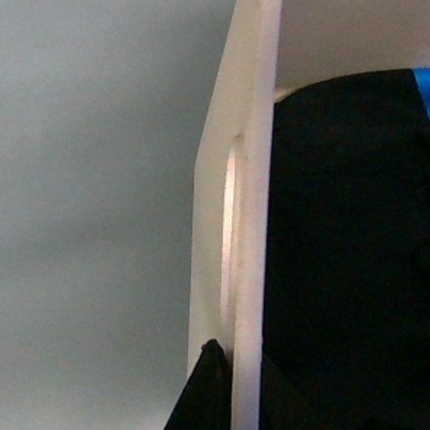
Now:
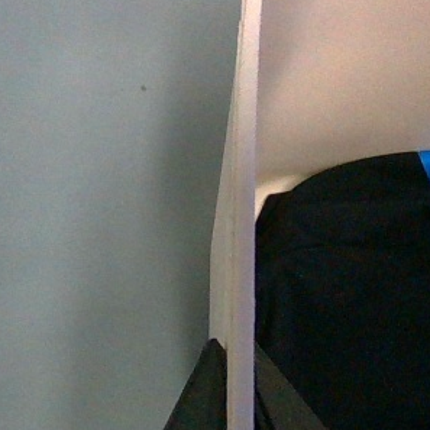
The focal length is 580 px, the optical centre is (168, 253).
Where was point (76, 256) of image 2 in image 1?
[130, 44]
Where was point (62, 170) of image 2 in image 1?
out of view
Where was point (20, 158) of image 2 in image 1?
out of view
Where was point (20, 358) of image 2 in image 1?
[80, 120]
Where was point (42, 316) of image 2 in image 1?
[100, 89]
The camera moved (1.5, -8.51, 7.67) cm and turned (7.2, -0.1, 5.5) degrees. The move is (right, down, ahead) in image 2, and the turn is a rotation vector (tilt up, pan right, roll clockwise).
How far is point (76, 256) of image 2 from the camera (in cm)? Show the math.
In image 1: (130, 44)
Lens distortion: small
Without the rotation = (130, 44) rotated by (-7.2, 0.1, -5.5) degrees = (117, 127)
Shift in y = 127 − 256 = -129 px
Pixels from centre = 127 − 253 = -126 px
Depth = (focal length × move down − pixels from centre × move ahead) / shift = (580 × (-8.51) − (-126) × 7.67) / (-129) = (-4935.8 − (-966.42)) / (-129) = -3969.38 / (-129) = 30.8 cm
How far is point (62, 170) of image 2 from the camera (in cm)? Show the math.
In image 1: out of view, so can't triangulate
Estimated depth ≈ 31.9 cm
